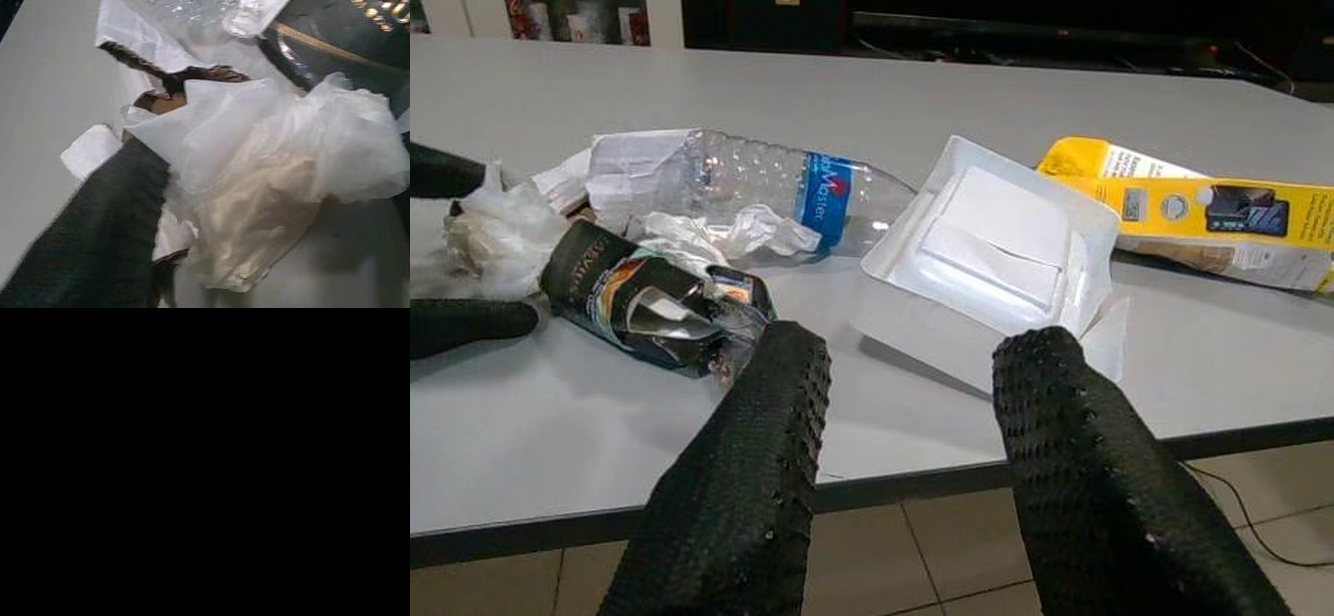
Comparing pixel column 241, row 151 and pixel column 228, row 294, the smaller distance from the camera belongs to pixel column 241, row 151.
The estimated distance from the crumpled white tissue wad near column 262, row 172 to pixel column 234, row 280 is 0.030 m.
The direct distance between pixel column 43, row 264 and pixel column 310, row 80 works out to 0.067 m.
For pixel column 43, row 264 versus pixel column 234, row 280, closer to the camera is pixel column 43, row 264.
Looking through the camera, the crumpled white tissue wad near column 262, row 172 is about 0.086 m away.
